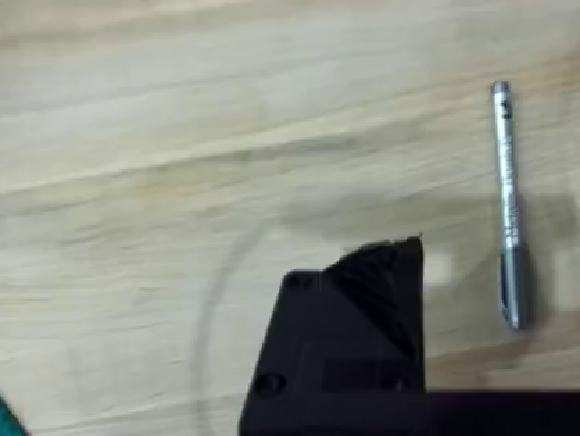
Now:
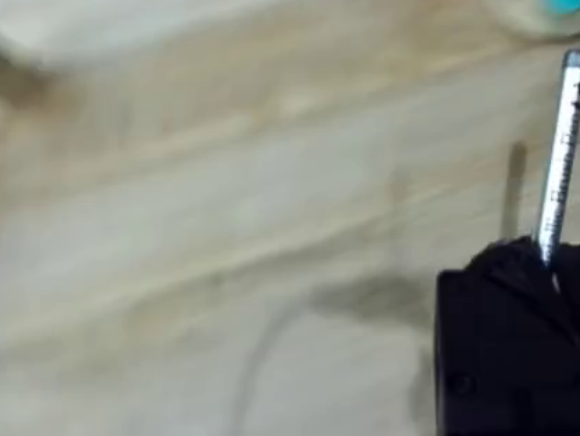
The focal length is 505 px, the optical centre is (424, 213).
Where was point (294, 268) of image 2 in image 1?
[331, 158]
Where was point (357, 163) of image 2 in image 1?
[414, 48]
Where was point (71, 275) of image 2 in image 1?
[80, 133]
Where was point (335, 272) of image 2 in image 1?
[376, 169]
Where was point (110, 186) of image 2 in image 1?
[129, 38]
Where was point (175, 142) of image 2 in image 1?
out of view
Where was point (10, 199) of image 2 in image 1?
[13, 37]
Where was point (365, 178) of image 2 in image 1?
[421, 67]
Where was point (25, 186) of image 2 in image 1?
[31, 25]
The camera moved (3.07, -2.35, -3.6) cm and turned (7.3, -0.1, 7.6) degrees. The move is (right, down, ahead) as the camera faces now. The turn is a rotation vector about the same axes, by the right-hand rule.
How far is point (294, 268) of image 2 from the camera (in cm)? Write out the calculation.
Same point in image 1: (331, 158)
Lens distortion: small
With the camera's turn undone = (331, 158) rotated by (-7.3, 0.1, -7.6) degrees = (330, 235)
Parallax in x = 330 − 294 = 36 px
Pixels from centre = 330 − 424 = -94 px
Depth = (focal length × move right − pixels from centre × move ahead) / parallax = (505 × 3.07 − (-94) × (-3.6)) / 36 = (1550.35 − 338.4) / 36 = 1211.95 / 36 = 33.7 cm
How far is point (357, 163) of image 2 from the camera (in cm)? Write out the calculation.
Same point in image 1: (414, 48)
Lens distortion: small
With the camera's turn undone = (414, 48) rotated by (-7.3, 0.1, -7.6) degrees = (398, 119)
Parallax in y = 119 − 163 = -44 px
Pixels from centre = 119 − 213 = -94 px
Depth = (focal length × move down − pixels from centre × move ahead) / parallax = (505 × (-2.35) − (-94) × (-3.6)) / (-44) = (-1186.75 − 338.4) / (-44) = -1525.15 / (-44) = 34.7 cm
